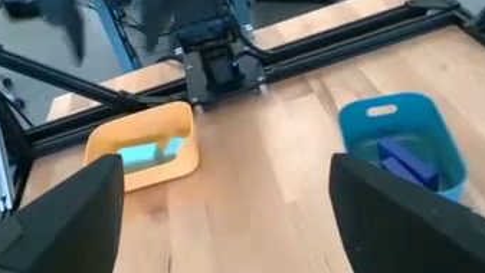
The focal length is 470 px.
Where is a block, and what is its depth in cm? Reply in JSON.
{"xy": [392, 148], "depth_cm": 51.9}
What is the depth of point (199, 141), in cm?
68.4
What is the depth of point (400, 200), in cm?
8.0
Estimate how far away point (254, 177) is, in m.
0.589
